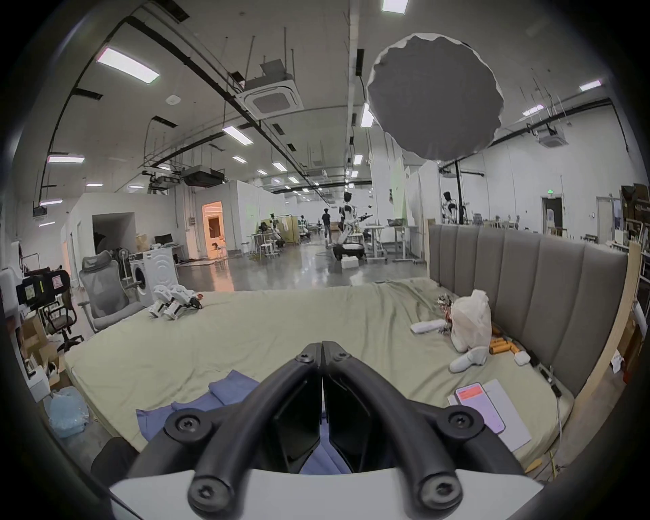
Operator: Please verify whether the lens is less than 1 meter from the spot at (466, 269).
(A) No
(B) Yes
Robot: B
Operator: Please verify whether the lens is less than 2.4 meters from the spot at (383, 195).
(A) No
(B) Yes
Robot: A
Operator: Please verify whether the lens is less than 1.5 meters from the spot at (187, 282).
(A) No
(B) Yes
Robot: A
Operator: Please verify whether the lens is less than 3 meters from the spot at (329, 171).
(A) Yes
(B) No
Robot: B
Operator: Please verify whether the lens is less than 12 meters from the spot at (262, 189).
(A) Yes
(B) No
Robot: A
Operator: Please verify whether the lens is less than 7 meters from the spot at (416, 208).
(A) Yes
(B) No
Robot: A
